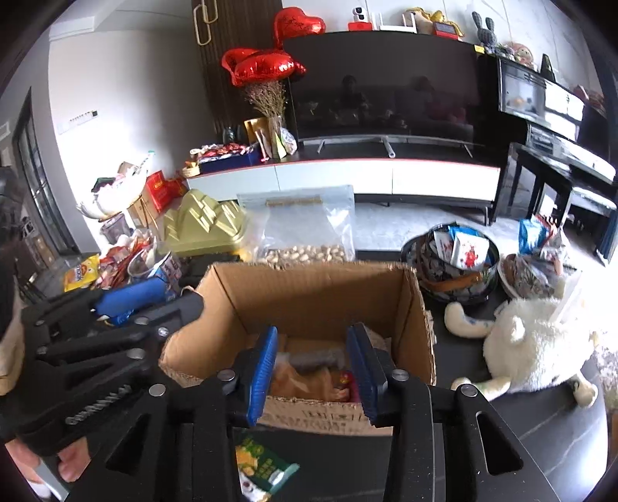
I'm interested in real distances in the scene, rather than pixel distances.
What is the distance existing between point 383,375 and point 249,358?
0.175ft

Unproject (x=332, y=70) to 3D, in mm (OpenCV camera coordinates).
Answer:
(113, -1128, 1034)

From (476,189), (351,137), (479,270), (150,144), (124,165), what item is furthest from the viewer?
(150,144)

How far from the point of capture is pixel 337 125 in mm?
1279

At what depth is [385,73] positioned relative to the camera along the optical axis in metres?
0.990

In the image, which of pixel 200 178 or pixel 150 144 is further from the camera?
pixel 150 144

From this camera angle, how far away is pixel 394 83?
40.34 inches

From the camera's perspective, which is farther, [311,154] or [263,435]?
[311,154]

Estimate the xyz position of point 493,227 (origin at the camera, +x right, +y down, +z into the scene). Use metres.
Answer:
(1.159, -0.245, 1.193)

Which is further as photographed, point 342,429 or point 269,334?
point 342,429

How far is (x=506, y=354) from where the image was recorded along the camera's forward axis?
219 millimetres

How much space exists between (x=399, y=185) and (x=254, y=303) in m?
1.146

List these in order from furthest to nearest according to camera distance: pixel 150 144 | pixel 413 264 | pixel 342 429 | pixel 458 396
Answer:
1. pixel 150 144
2. pixel 413 264
3. pixel 342 429
4. pixel 458 396

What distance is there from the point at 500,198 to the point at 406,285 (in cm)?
137.6

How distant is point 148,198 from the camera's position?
1.866 meters

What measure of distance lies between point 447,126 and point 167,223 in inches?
61.18

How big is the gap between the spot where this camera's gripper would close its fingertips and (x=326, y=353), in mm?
202

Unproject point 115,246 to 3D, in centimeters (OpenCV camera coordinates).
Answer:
(-51.9, -4.9, 46.5)

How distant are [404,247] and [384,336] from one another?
0.224 meters

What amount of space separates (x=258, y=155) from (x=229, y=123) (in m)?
0.476

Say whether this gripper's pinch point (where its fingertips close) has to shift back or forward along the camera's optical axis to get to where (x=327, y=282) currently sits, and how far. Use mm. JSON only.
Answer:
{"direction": "forward", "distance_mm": 132}

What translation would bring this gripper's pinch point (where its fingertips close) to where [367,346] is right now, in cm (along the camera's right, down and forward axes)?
(2.2, -0.2, -3.4)

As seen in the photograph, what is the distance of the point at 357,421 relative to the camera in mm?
167

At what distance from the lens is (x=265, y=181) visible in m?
1.300

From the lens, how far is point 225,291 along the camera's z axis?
0.302 meters

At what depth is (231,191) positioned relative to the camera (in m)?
1.370

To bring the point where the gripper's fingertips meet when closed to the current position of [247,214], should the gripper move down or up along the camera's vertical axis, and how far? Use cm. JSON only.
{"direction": "up", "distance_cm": 12.8}
